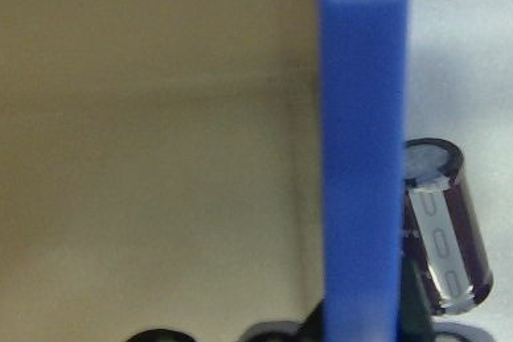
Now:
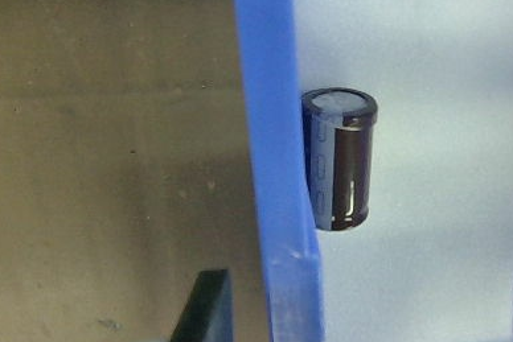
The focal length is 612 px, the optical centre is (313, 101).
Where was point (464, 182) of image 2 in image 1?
out of view
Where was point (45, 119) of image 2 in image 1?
out of view
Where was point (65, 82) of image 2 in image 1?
out of view
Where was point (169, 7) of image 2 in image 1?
out of view
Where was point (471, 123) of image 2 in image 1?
out of view
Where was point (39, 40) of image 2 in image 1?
out of view
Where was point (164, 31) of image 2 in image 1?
out of view
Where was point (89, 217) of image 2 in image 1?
out of view
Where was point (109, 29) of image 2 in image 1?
out of view
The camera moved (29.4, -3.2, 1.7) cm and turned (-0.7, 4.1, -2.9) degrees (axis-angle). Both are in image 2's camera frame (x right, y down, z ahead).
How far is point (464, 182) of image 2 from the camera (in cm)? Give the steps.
Same point in image 1: out of view, so can't triangulate
Depth by eye: about 30.0 cm
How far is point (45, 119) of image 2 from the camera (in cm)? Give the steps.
Same point in image 1: out of view, so can't triangulate
Depth by eye: about 26.2 cm
